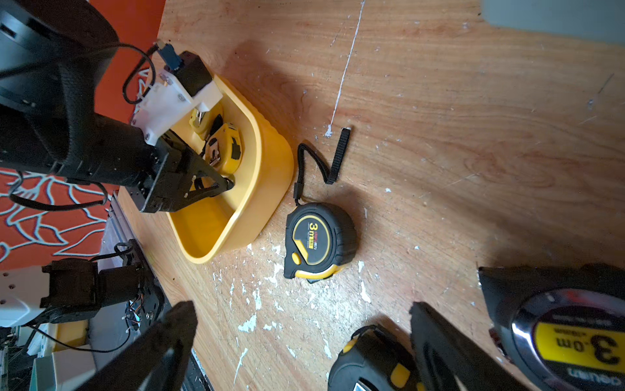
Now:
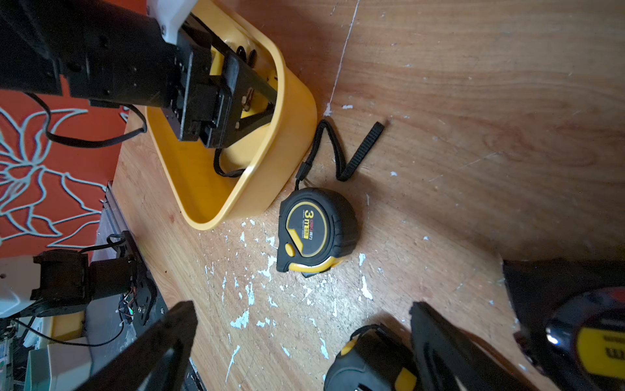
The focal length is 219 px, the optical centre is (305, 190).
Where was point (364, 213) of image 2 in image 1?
[362, 225]
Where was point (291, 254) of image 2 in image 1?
[297, 262]
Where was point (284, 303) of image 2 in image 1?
[289, 307]
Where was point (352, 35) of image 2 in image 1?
[350, 65]
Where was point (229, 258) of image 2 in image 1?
[237, 266]
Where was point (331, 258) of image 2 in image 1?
[334, 266]
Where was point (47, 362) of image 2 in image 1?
[52, 369]
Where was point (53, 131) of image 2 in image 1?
hidden
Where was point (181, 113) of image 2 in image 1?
moved
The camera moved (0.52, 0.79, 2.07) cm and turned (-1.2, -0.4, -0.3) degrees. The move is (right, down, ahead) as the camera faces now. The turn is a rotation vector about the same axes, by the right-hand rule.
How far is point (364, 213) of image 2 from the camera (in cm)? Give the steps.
Match in image 1: (362, 225)
Lens distortion: small
Without the rotation = (362, 225) rotated by (1.2, 0.4, 0.3) degrees = (363, 221)
Parallax in y = 221 - 213 = 8 px, too small to triangulate
Estimated depth ≈ 17.5 cm
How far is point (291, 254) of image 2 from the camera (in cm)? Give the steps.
Match in image 1: (297, 262)
Lens distortion: small
Without the rotation = (297, 262) rotated by (1.2, 0.4, 0.3) degrees = (298, 257)
Parallax in x = 298 - 291 = 7 px, too small to triangulate
Estimated depth ≈ 16.9 cm
